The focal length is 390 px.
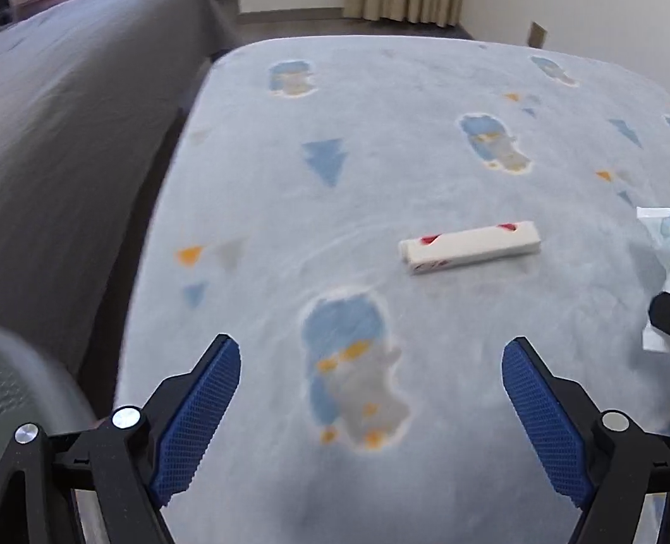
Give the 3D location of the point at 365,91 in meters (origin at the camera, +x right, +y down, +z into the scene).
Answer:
(0.027, -0.176, 0.349)

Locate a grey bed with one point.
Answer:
(10, 142)

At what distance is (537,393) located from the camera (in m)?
0.086

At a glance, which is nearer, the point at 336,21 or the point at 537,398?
the point at 537,398

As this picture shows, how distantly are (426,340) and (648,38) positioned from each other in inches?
33.58

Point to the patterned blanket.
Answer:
(436, 118)

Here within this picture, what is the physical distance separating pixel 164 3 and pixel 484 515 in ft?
3.087

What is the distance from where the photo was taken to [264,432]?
0.569 ft

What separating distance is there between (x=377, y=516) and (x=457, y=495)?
0.126 ft

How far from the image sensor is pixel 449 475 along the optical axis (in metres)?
0.159

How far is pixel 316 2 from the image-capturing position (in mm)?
1532

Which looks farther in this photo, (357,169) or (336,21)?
(336,21)

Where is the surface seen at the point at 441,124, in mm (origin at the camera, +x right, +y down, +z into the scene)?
(93, -130, 316)

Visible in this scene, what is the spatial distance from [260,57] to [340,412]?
1.295 feet

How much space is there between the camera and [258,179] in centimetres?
27.3

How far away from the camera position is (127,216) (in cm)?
58.4

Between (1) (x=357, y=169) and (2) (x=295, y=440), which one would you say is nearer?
(2) (x=295, y=440)

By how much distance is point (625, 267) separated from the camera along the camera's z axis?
0.734 feet

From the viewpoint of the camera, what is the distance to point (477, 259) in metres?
0.226
